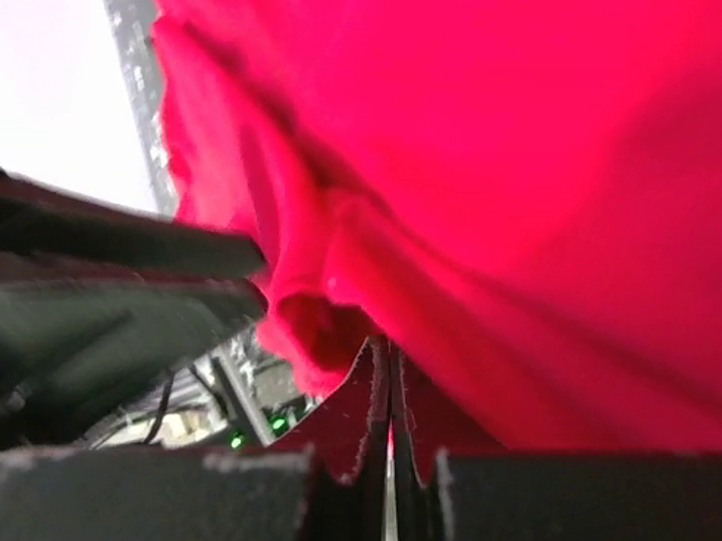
Please give distance of the surface at (x=482, y=223) from the surface at (x=602, y=91). Answer: approximately 3.6 cm
If I'm looking through this camera, how far away is the surface at (x=602, y=91)? Answer: approximately 8.4 cm
Estimate how far from the lens the surface at (x=583, y=358) is. Answer: approximately 10.1 cm
Out of the surface at (x=352, y=305) and the surface at (x=126, y=49), which is closer in? Answer: the surface at (x=352, y=305)
Could you estimate how far the surface at (x=482, y=223) is from the camera? Answer: approximately 11.3 cm
What distance separates the surface at (x=627, y=223) from the camera? Answer: approximately 8.7 cm
What distance is the surface at (x=593, y=239) from the camera at? Answer: approximately 9.2 cm
